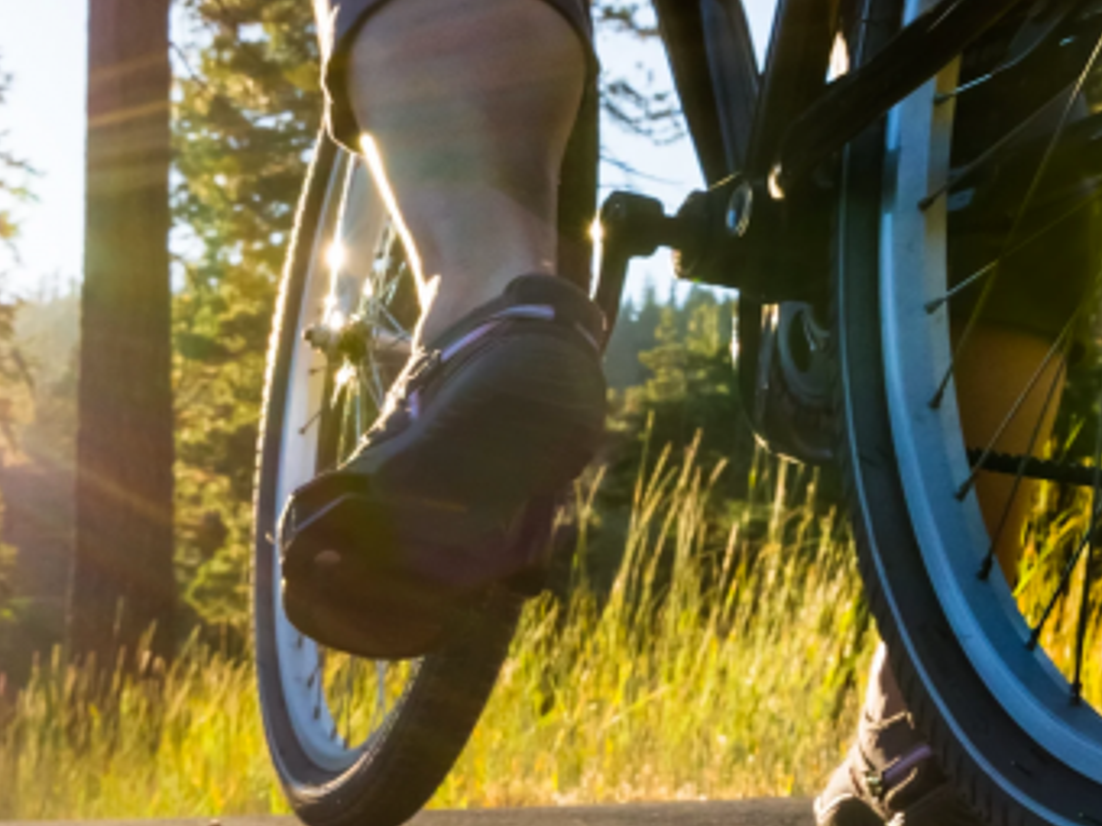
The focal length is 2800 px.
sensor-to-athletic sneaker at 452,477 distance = 1.79 meters.
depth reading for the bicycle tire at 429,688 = 2.20 meters.
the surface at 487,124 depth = 1.84 meters.
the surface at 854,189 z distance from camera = 1.90 meters.
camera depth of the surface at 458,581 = 1.84 meters.
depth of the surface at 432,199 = 1.84 meters.
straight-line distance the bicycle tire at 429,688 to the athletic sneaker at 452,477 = 0.44 meters.
